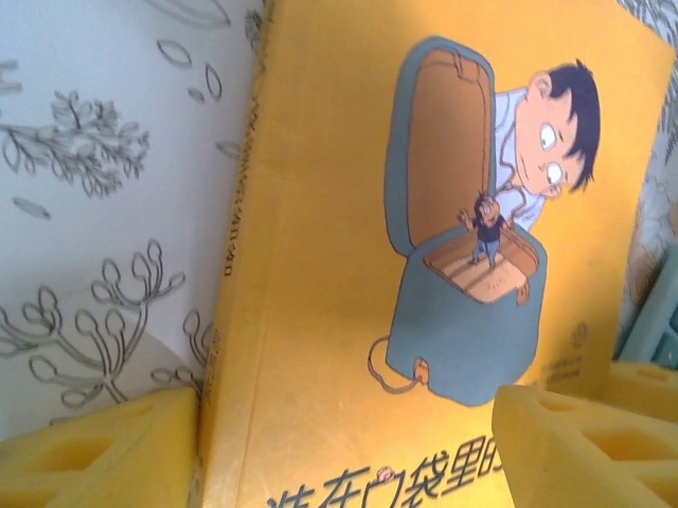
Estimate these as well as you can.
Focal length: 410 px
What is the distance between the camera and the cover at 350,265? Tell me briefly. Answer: Estimated at 9.3 cm.
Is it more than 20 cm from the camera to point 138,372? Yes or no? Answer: No.
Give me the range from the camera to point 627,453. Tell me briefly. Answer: Depth: 7.1 cm.
